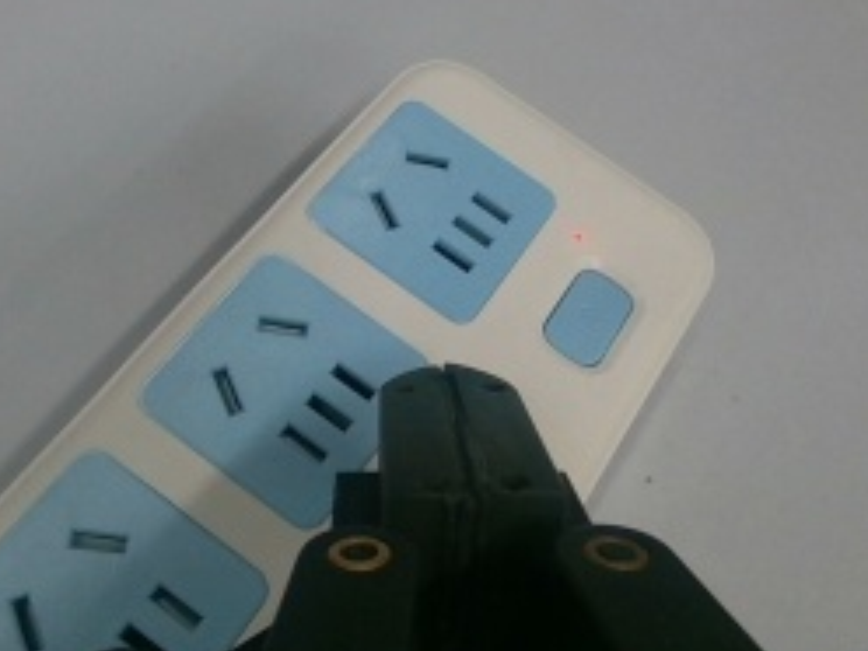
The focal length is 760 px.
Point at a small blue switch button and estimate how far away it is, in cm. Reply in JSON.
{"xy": [589, 316], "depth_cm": 13.3}
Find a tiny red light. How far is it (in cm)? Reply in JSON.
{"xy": [579, 236], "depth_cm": 13.8}
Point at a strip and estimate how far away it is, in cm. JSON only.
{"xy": [208, 435], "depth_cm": 11.4}
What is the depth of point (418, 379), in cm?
11.8
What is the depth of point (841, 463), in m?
0.165
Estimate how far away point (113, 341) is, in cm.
14.8
